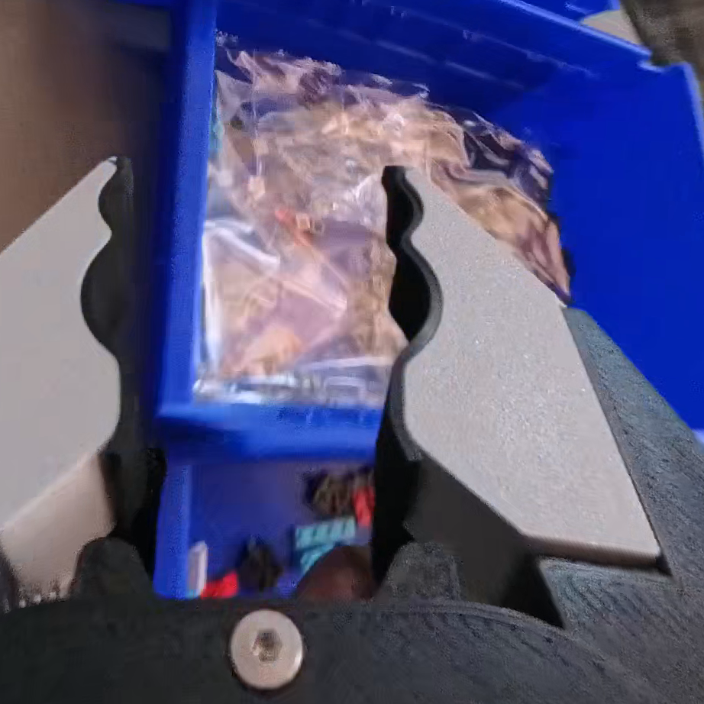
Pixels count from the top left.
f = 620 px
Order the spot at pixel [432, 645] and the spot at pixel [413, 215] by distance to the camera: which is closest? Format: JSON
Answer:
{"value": "spot at pixel [432, 645]"}
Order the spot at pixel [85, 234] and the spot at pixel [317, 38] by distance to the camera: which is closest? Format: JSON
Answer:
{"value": "spot at pixel [85, 234]"}
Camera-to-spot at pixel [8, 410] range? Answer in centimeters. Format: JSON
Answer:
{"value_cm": 7.3}
